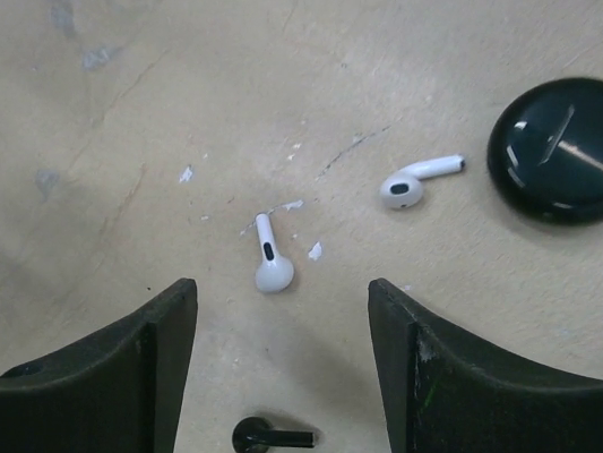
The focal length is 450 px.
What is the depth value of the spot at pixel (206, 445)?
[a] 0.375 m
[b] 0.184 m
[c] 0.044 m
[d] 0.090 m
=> [b] 0.184 m
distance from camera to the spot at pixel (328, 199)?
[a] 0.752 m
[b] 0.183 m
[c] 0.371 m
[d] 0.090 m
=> [b] 0.183 m
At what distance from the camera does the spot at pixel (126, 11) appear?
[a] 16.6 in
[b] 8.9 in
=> [b] 8.9 in
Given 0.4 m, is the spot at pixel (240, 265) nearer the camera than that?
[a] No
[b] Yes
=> [b] Yes
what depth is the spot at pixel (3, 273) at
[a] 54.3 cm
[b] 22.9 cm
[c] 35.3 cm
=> [b] 22.9 cm
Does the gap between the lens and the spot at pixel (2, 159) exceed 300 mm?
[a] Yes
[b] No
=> [b] No
